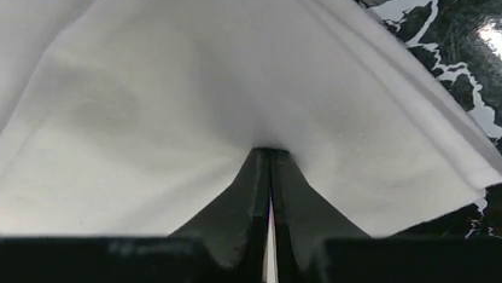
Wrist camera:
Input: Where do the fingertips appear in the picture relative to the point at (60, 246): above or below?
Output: Above.
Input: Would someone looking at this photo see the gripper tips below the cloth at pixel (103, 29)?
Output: Yes.
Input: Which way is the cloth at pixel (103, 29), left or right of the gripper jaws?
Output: Left.
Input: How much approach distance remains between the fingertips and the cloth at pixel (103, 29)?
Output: 0.6 centimetres.
